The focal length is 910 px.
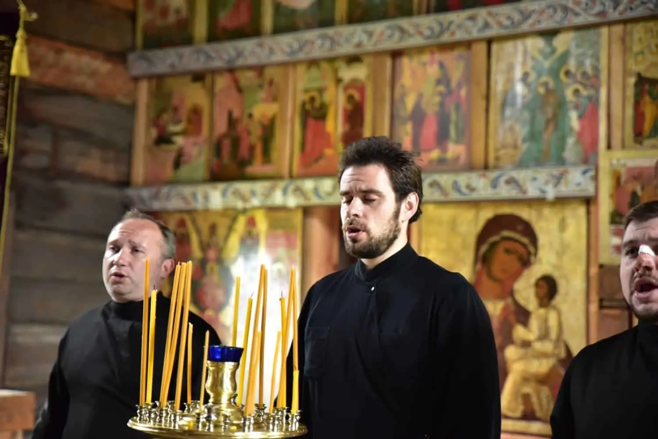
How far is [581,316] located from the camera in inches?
244

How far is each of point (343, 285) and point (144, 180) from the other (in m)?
5.29

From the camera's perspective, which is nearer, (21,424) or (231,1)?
(21,424)

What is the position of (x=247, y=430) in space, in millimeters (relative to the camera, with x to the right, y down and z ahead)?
(-193, 497, 2139)

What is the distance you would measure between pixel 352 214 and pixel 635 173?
12.0 feet

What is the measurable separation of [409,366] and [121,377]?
59.3 inches

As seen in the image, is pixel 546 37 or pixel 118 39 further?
pixel 118 39

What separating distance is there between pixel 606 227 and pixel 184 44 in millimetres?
4112

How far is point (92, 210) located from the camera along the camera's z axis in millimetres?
7914

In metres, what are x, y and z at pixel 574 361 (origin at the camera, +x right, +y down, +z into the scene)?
(0.83, 0.48, 3.05)

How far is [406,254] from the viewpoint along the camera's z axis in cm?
315

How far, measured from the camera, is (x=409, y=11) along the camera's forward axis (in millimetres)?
7082

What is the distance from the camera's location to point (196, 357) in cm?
384

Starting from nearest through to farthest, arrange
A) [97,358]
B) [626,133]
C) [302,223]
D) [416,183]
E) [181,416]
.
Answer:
[181,416] → [416,183] → [97,358] → [626,133] → [302,223]

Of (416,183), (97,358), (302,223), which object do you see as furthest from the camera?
(302,223)

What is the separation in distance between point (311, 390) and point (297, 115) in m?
4.67

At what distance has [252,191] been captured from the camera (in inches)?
299

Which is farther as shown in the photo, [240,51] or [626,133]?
[240,51]

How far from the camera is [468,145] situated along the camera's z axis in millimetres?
6770

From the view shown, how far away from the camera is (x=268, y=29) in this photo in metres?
7.76

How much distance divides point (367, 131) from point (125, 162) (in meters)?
2.46

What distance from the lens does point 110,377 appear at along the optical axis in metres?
3.87

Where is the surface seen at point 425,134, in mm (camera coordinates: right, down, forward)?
(735, -650, 6934)
